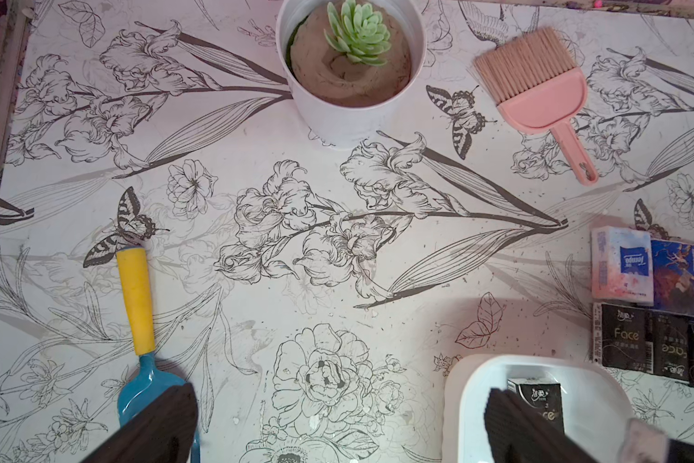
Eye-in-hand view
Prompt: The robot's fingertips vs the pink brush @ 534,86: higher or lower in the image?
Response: lower

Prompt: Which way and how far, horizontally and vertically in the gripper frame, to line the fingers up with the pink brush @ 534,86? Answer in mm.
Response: right 237 millimeters, up 61 millimeters

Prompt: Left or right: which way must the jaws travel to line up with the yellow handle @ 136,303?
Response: left

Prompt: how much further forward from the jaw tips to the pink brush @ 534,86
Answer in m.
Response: 0.363 meters

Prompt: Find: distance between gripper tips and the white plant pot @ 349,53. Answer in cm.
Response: 25.2 centimeters

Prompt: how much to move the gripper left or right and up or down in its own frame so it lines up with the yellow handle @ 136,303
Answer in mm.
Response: left 208 millimeters, down 114 millimeters

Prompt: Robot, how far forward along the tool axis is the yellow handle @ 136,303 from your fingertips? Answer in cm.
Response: 18.5 centimeters

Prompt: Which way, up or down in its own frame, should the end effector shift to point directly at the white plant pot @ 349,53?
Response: up

